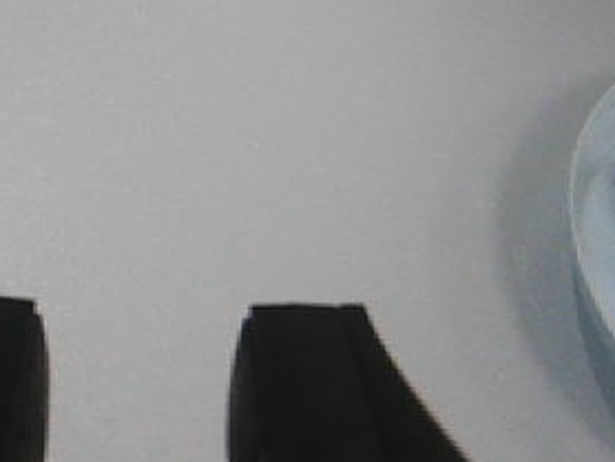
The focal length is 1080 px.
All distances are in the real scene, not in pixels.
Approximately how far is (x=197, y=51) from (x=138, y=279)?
0.327ft

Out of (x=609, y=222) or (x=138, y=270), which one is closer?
(x=138, y=270)

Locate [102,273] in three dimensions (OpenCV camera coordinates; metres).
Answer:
(-0.066, 0.014, 0.348)

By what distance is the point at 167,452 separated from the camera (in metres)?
0.323

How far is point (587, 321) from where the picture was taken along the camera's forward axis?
1.212 feet

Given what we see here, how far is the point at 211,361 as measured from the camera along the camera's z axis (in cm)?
33.9

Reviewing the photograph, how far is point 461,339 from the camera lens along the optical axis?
359 millimetres

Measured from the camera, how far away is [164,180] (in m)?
0.370

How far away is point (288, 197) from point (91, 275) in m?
0.074

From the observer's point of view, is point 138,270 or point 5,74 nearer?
point 138,270

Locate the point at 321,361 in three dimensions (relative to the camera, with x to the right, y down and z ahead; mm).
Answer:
(1, 12, 108)

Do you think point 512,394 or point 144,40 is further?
point 144,40

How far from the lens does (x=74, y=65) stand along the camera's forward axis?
389 millimetres

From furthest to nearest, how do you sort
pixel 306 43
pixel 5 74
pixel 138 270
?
1. pixel 306 43
2. pixel 5 74
3. pixel 138 270

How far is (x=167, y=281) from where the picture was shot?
35.0 centimetres

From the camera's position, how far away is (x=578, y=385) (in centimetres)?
35.8

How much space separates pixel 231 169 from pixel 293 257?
3.9 centimetres

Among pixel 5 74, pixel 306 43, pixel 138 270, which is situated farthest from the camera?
pixel 306 43

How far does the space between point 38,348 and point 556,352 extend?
0.907 ft

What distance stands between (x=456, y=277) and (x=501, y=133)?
0.065 metres

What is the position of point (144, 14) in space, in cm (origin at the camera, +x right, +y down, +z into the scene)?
(-6.2, -8.3, 40.8)

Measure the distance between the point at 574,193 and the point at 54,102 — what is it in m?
0.181

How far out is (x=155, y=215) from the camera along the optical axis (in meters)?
0.363
